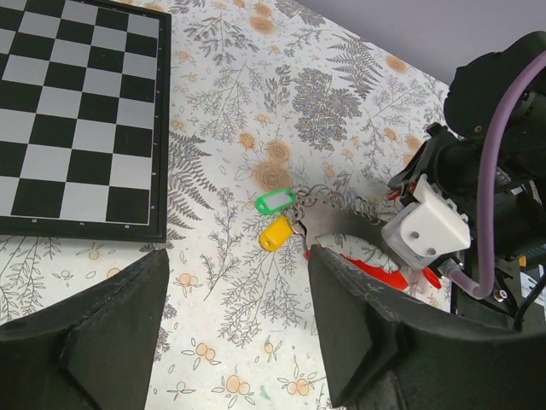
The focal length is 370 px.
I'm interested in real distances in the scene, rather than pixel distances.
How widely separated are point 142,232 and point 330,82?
1.202ft

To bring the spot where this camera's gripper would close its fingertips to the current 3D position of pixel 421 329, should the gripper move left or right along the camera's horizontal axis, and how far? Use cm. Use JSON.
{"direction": "right", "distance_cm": 4.1}

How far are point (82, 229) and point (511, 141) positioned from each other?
32.2 centimetres

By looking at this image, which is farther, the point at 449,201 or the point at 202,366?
the point at 449,201

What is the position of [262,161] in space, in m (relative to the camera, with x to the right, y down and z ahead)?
(-0.013, -0.050, 0.419)

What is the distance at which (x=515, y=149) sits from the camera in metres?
0.265

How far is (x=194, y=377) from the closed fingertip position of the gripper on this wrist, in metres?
0.182

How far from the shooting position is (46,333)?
5.9 cm

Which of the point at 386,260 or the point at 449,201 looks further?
the point at 386,260

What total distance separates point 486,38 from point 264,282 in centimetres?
55.5

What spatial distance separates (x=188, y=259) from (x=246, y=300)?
64mm

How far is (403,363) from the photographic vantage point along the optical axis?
0.212ft

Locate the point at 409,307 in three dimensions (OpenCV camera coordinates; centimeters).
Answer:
(3.2, 2.4, 8.8)

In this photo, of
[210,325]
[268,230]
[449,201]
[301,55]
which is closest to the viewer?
[210,325]

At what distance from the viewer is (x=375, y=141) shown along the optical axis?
509mm

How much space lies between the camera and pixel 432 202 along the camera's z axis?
30.0 centimetres

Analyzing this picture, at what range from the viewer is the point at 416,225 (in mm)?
300

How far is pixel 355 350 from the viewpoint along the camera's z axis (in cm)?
9.1

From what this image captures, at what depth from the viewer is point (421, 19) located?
24.30 inches

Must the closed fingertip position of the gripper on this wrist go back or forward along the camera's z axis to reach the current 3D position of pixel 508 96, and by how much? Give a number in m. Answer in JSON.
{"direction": "forward", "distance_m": 0.079}

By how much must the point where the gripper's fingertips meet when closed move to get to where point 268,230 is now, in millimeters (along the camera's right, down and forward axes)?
(9, 5, 221)

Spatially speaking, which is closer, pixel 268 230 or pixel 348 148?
pixel 268 230

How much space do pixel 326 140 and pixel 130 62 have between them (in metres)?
0.251

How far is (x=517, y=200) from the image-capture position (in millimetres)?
420

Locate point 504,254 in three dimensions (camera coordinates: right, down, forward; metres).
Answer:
(0.273, 0.058, 0.453)

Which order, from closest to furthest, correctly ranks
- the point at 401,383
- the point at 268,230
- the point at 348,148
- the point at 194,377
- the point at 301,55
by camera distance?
the point at 401,383 → the point at 194,377 → the point at 268,230 → the point at 348,148 → the point at 301,55

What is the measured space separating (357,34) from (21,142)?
0.566 metres
